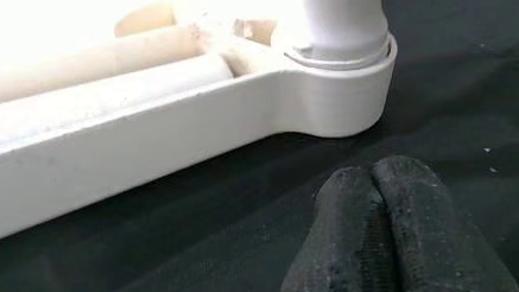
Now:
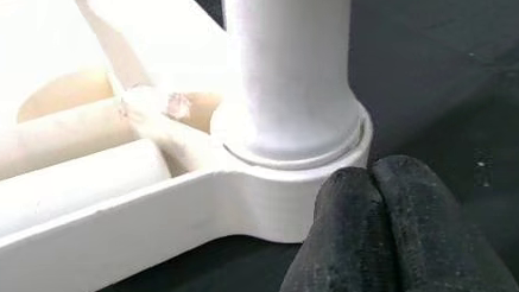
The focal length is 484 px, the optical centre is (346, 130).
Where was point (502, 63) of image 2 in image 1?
[513, 54]
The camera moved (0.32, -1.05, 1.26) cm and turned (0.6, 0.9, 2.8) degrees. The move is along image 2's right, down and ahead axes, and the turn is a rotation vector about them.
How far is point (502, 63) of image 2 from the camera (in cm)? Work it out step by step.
Same point in image 1: (513, 54)
Lens distortion: small
Corrected for the turn = (513, 54) rotated by (-0.6, -0.9, -2.8) degrees = (501, 52)
Disparity in y = 52 - 63 = -11 px
Pixels from centre = 52 - 130 = -78 px
Depth = (focal length * move down - pixels from centre * move ahead) / disparity = (484 * (-1.05) - (-78) * 1.26) / (-11) = (-508.2 - (-98.28)) / (-11) = -409.92 / (-11) = 37.3 cm
